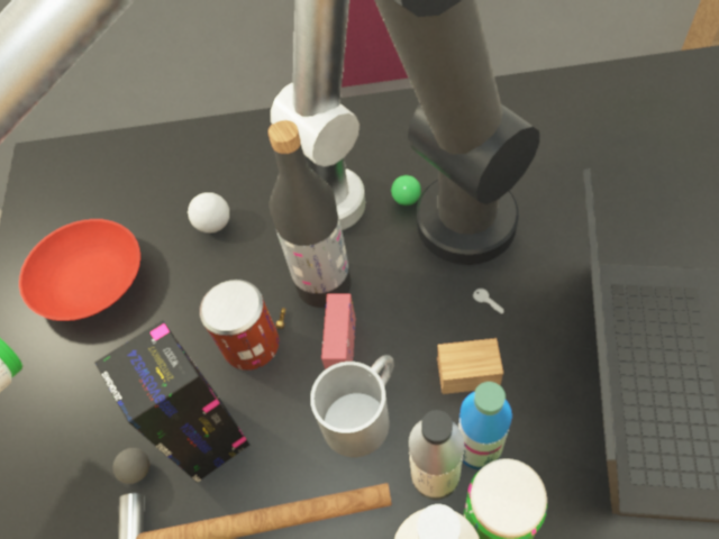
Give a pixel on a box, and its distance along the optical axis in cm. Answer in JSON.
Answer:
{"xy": [171, 402], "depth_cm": 64.3}

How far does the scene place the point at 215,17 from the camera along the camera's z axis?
271.8 cm

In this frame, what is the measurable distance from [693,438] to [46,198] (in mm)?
966

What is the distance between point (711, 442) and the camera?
75.4 centimetres

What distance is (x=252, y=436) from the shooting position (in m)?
0.826

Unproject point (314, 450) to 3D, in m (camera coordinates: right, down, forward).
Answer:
(-0.054, 0.218, 0.809)

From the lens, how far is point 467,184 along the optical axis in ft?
2.549

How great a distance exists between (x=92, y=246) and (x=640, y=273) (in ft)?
2.525

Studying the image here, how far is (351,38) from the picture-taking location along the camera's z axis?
7.443 ft

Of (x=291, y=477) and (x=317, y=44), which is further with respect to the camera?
(x=291, y=477)

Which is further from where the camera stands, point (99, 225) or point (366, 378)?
point (99, 225)

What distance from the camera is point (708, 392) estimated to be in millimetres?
786

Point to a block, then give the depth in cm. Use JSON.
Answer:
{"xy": [469, 365], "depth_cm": 79.9}

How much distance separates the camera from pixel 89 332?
0.924 metres

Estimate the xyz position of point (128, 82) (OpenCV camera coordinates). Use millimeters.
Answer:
(-856, -696, 2554)

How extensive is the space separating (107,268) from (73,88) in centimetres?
186.3

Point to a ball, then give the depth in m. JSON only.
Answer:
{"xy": [406, 190], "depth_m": 0.957}

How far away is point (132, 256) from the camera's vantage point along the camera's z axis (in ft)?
3.157

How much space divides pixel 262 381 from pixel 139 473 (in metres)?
0.175

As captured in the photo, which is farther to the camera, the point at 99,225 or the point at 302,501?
the point at 99,225
